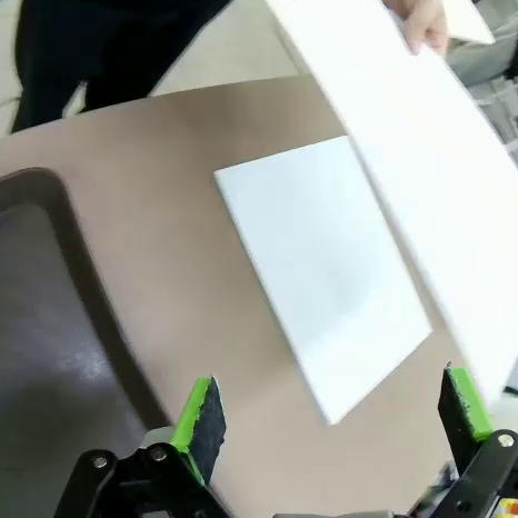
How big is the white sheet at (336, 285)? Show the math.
True size ≈ 29.9 cm
Opposite edges: (279, 154), (379, 381)
Size in pixels = √((379 - 279)² + (381 - 154)²) = 248 px
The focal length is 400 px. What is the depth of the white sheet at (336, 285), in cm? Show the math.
Depth = focal length · true size / size in pixels = 400 · 29.9 / 248 = 48.2 cm
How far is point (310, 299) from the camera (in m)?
0.436
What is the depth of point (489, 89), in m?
3.459
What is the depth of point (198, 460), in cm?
10.3
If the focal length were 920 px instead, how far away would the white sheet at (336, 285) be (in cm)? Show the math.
Depth = focal length · true size / size in pixels = 920 · 29.9 / 248 = 110.9 cm
